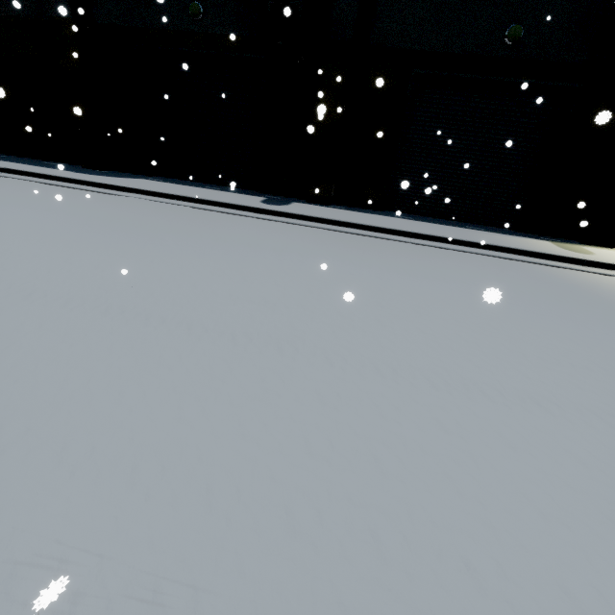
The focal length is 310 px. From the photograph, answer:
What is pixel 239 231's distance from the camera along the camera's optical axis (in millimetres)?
8531

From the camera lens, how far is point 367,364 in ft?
12.9

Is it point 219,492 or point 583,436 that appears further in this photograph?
point 583,436

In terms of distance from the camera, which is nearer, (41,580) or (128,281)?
(41,580)

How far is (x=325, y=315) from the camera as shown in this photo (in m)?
4.93

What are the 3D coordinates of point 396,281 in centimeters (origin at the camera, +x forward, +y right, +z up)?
(657, 190, 56)

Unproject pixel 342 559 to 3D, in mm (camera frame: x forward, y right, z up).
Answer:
(2078, 237, -1705)

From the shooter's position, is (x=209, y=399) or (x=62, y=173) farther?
(x=62, y=173)

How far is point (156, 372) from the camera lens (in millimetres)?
3428

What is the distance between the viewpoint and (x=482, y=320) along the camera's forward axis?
213 inches

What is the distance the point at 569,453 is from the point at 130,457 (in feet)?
13.5

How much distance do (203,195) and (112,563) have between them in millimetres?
10943

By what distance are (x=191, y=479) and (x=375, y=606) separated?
1.52 m

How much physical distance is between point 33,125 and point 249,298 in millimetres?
15820

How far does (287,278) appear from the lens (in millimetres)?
6074

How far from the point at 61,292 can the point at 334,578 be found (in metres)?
5.16

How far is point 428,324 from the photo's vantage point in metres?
5.05

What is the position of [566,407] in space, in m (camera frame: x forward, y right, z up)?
(3.63, 3.06, -1.19)

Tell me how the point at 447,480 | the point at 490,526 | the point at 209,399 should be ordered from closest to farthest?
1. the point at 490,526
2. the point at 447,480
3. the point at 209,399

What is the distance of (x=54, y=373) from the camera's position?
3250 mm

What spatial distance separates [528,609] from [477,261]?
794 cm

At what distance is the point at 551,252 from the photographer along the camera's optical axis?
909cm

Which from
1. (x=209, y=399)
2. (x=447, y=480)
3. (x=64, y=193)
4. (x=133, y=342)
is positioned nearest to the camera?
(x=447, y=480)
